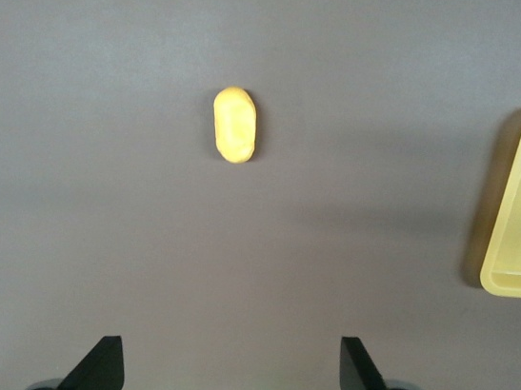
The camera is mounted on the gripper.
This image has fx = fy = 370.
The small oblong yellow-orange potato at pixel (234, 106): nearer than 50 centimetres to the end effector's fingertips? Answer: Yes
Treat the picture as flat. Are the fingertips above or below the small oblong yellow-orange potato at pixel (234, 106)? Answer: Below
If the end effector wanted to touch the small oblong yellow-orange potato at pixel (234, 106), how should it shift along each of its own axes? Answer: Left by 1.5 centimetres, up by 17.6 centimetres, forward by 29.5 centimetres
